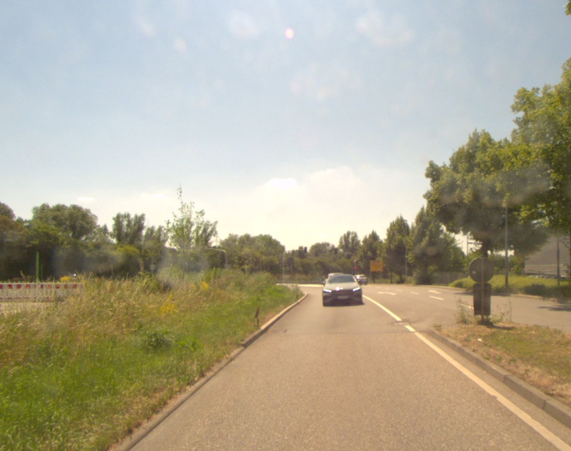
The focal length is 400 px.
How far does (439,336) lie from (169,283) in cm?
1890

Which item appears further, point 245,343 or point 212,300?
point 212,300

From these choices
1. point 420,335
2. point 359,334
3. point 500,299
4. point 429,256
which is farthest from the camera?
point 429,256

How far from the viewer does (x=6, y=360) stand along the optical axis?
5.40 m

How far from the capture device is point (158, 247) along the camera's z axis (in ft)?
274

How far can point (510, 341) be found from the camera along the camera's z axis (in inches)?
296

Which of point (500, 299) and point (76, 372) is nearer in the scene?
point (76, 372)

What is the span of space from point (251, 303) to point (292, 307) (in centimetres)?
206

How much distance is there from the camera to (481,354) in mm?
6543

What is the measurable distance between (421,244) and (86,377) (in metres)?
38.8

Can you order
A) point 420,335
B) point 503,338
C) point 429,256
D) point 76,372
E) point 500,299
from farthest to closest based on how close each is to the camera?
point 429,256, point 500,299, point 420,335, point 503,338, point 76,372

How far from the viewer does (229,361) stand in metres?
7.43

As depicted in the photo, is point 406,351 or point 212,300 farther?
point 212,300

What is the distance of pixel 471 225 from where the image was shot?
2309 centimetres

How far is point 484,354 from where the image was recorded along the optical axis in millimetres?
6499

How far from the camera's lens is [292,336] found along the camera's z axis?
10255 millimetres

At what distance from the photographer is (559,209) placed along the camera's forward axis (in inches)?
655

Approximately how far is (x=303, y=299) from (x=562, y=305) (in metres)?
14.3

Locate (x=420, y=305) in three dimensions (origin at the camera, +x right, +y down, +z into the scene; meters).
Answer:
(5.96, 3.53, 16.88)

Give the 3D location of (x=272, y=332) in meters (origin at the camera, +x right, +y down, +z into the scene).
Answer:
(-0.30, 2.97, 11.02)

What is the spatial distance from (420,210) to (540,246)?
20334 mm

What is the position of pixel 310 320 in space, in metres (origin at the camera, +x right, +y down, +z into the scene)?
(0.92, 3.26, 13.59)

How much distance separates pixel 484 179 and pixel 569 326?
14.1 meters
